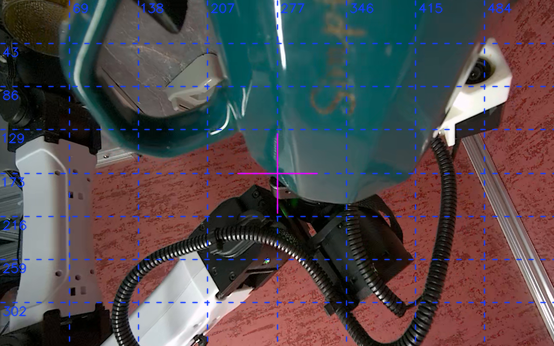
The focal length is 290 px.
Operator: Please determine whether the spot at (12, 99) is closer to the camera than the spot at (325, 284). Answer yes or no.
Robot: no
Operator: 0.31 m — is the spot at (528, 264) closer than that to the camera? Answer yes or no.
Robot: no
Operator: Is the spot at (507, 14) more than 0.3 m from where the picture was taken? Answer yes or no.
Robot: yes
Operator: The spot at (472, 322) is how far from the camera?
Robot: 0.572 m
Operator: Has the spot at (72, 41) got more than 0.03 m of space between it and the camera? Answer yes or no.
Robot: yes
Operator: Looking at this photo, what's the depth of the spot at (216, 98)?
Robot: 0.107 m
